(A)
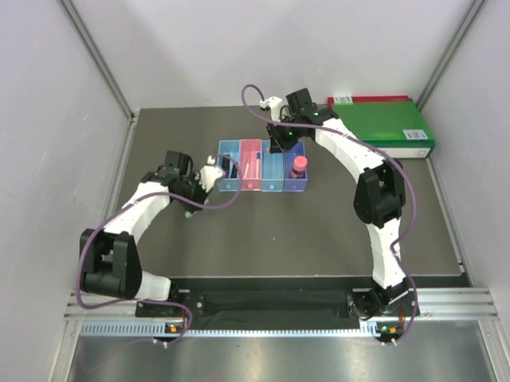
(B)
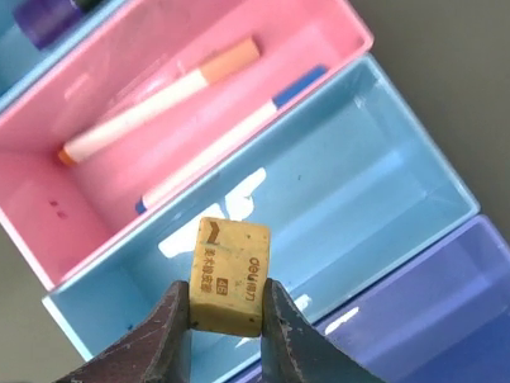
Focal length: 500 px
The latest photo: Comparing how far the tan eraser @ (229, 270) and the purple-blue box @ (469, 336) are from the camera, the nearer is the tan eraser.
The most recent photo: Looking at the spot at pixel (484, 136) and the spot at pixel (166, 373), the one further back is the spot at pixel (484, 136).
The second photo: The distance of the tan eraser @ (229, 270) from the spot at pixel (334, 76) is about 92 millimetres.
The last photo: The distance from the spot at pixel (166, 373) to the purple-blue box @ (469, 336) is 218 millimetres.
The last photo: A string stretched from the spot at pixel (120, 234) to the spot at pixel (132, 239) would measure 6 millimetres.
